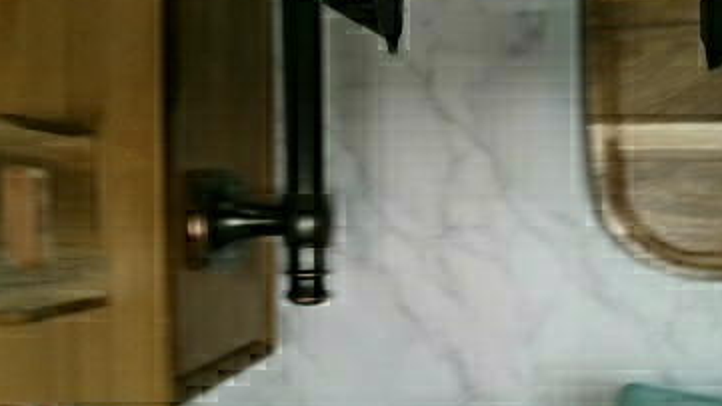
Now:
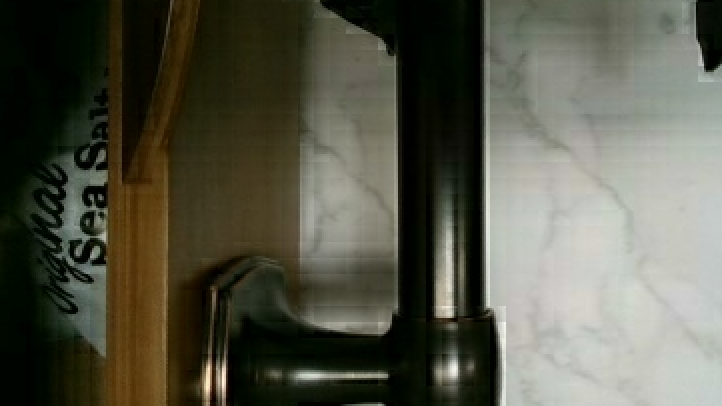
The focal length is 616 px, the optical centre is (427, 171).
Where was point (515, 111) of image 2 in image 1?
[428, 102]
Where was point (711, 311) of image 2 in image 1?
[543, 214]
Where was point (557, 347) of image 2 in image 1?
[456, 236]
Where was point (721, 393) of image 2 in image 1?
[550, 262]
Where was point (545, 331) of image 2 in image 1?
[448, 227]
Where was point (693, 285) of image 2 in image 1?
[532, 200]
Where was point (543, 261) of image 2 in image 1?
[446, 188]
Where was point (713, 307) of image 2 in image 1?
[544, 212]
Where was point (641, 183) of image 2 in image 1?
[502, 142]
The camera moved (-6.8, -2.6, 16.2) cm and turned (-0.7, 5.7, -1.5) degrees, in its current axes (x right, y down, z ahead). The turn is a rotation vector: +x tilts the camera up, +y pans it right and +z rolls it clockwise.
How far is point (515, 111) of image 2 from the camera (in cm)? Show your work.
In image 1: (428, 102)
Lens distortion: small
Corrected for the turn = (428, 102) rotated by (0.7, -5.7, 1.5) degrees = (368, 93)
Parallax in x = 368 − 515 = -147 px
Pixels from centre = 368 − 427 = -59 px
Depth = (focal length × move right − pixels from centre × move ahead) / parallax = (616 × (-6.8) − (-59) × 16.2) / (-147) = (-4188.8 − (-955.8)) / (-147) = -3233 / (-147) = 22.0 cm
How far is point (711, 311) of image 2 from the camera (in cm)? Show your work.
In image 1: (543, 214)
Lens distortion: small
Corrected for the turn = (543, 214) rotated by (0.7, -5.7, 1.5) degrees = (479, 208)
Parallax in x = 479 − 711 = -232 px
Pixels from centre = 479 − 427 = 52 px
Depth = (focal length × move right − pixels from centre × move ahead) / parallax = (616 × (-6.8) − 52 × 16.2) / (-232) = (-4188.8 − 842.4) / (-232) = -5031.2 / (-232) = 21.7 cm
